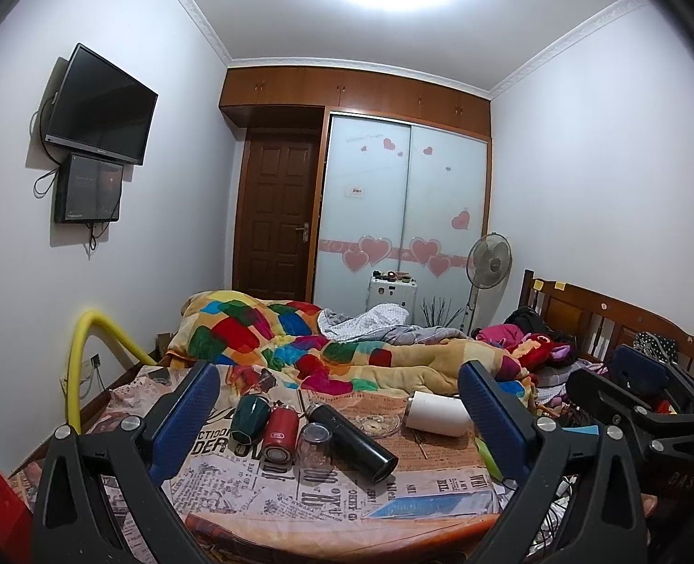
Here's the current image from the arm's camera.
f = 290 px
[request] Given the red flask near (281,433) and the colourful quilt near (291,340), return the one farther from the camera.
[reply] The colourful quilt.
[request] What is the depth value of the surface at (538,165) in feet?
[reply] Approximately 5.1 ft.
[request] How much distance separates the camera from the dark green cup near (249,419) in feet?
[reply] Approximately 1.5 ft.
